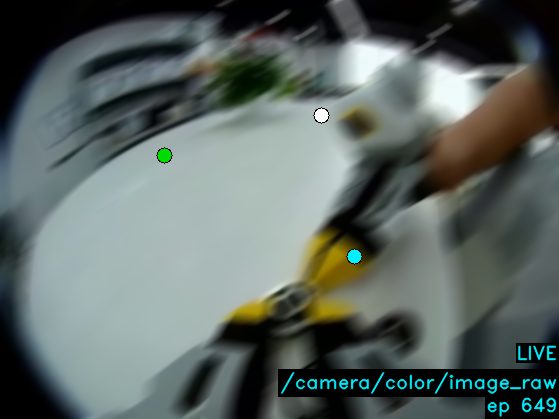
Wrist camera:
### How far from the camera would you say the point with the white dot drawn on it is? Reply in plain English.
In this image, the depth of the point with the white dot drawn on it is roughly 76 cm.

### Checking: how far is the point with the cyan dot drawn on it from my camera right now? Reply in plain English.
The depth of the point with the cyan dot drawn on it is 12 cm.

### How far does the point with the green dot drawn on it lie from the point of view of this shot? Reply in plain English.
Looking through the camera, the point with the green dot drawn on it is about 46 cm away.

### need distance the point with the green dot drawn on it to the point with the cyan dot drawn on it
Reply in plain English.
A straight line from the point with the green dot drawn on it to the point with the cyan dot drawn on it would be 58 cm long.

